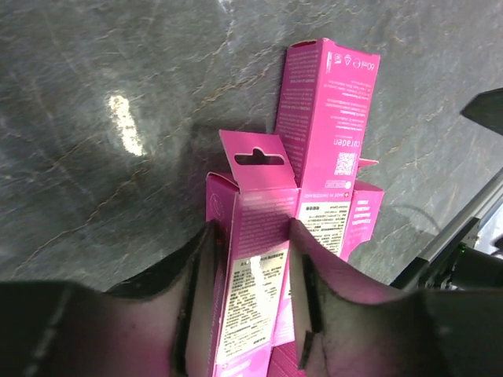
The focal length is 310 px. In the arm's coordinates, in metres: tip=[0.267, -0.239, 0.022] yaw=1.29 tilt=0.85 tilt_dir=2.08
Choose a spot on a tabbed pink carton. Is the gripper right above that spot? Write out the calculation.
Tabbed pink carton: at (253, 196)
Spot straight below the gripper: (252, 228)
Offset right in the picture: about -0.010 m
Offset up in the picture: about 0.022 m
Picture right, in the arm's axes = (cos(yaw), sin(yaw)) = (cos(1.29), sin(1.29)) = (0.277, 0.961)
Picture up, in the arm's axes = (-sin(yaw), cos(yaw)) = (-0.961, 0.277)
Move = offset right * picture right + offset up * picture up = -0.010 * (0.277, 0.961) + 0.022 * (-0.961, 0.277) = (-0.024, -0.004) m
Target = tip + move = (0.267, -0.239) + (-0.024, -0.004) = (0.243, -0.243) m
Length of the move = sqrt((-0.024)^2 + (-0.004)^2) = 0.024 m
Lined up (within 0.02 m)? 0.024 >= 0.02, so no
